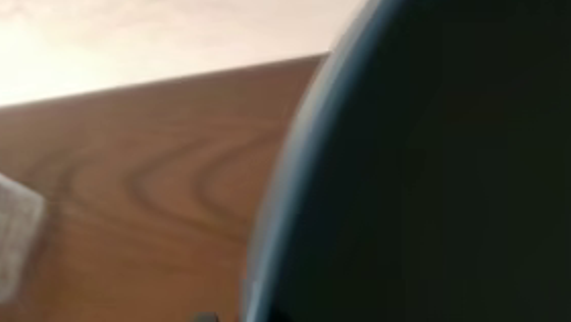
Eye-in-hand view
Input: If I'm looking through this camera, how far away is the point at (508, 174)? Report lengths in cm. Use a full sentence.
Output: The point at (508, 174) has a depth from the camera of 12.1 cm.
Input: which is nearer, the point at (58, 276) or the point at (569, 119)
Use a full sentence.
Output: Of the point at (569, 119) and the point at (58, 276), the one nearer the lens is the point at (569, 119).
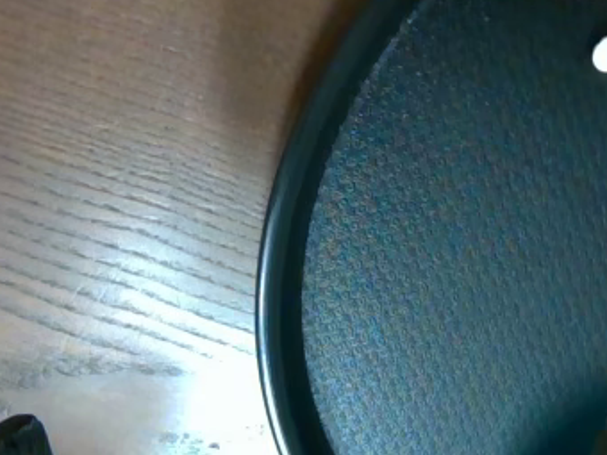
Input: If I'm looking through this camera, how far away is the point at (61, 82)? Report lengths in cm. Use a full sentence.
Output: The point at (61, 82) has a depth from the camera of 19.9 cm.
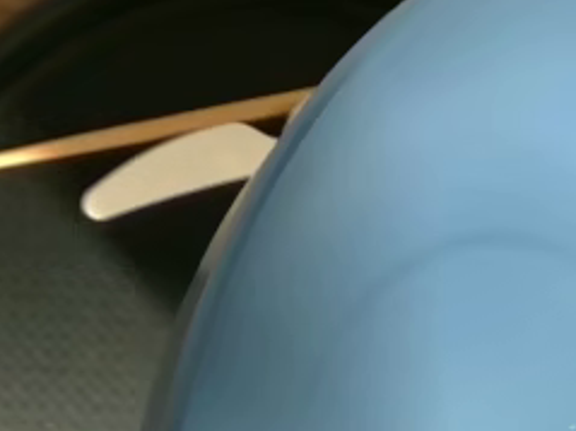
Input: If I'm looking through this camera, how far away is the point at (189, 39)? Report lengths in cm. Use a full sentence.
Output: The point at (189, 39) has a depth from the camera of 31.6 cm.
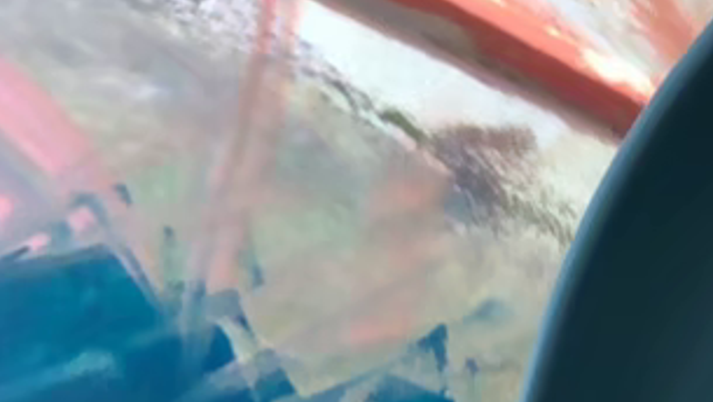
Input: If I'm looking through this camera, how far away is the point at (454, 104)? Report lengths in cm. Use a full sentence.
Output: The point at (454, 104) has a depth from the camera of 38.8 cm.
